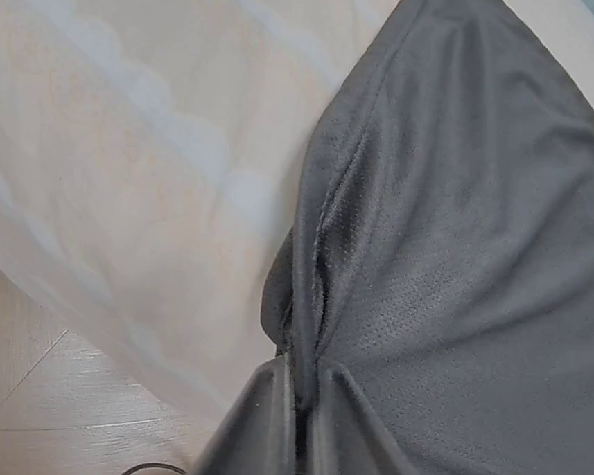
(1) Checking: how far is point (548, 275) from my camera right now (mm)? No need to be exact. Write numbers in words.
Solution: two hundred one millimetres
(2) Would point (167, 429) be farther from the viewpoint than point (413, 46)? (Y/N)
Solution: Y
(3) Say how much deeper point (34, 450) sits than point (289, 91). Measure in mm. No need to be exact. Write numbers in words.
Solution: two hundred thirty-four millimetres
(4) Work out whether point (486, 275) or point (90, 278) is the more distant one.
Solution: point (486, 275)
